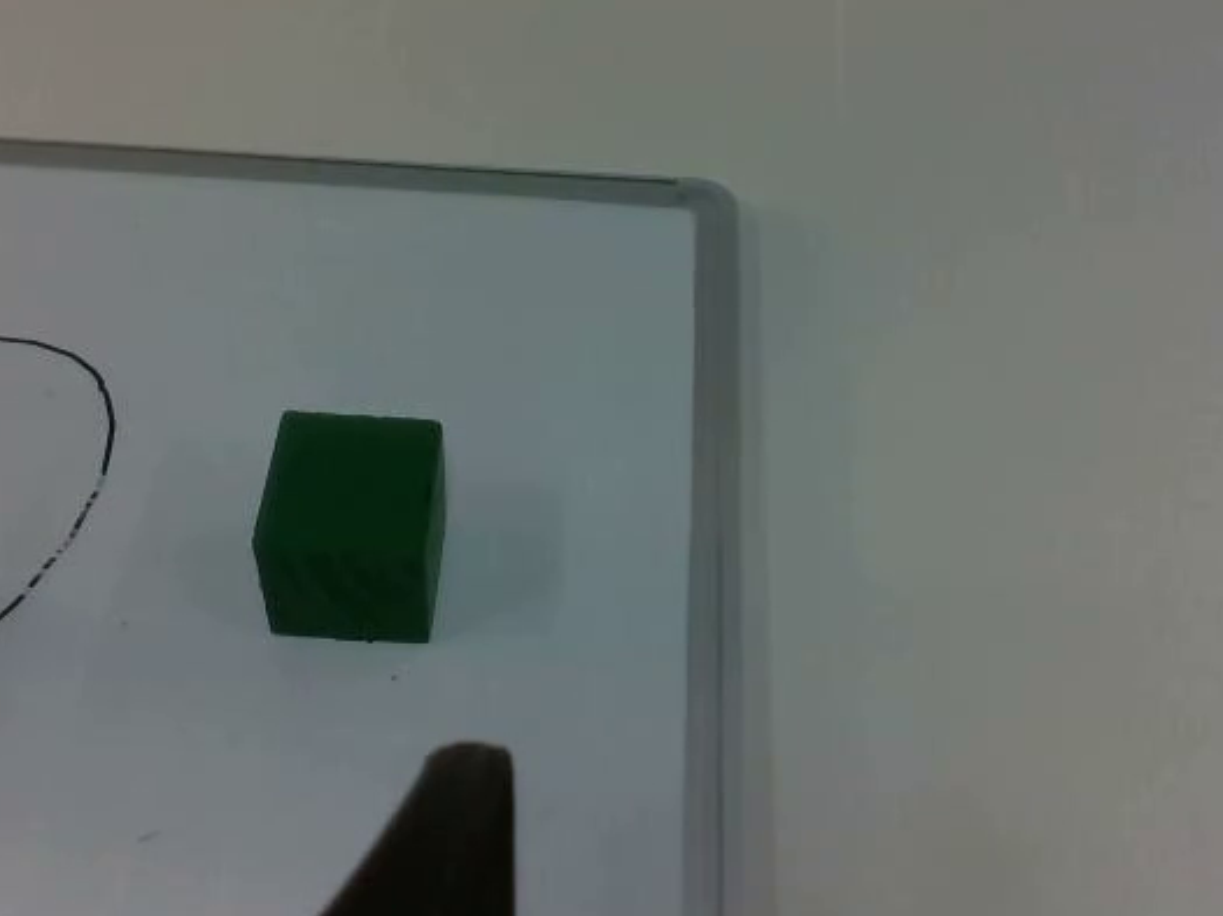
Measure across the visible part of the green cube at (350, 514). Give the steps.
Real size ≈ 6.8 cm
Opposite edges: (341, 640), (357, 417)
Apparent size = √((357 − 341)² + (640 − 417)²) = 224 px
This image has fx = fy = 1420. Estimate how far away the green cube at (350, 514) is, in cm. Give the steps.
Distance from the camera = focal length × real size / apparent size = 1420 × 6.8 / 224 = 43.1 cm
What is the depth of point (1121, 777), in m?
0.412
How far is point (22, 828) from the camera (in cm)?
39.3
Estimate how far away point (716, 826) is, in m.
0.396
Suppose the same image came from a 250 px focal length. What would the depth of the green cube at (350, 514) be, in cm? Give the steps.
Distance from the camera = focal length × real size / apparent size = 250 × 6.8 / 224 = 7.6 cm
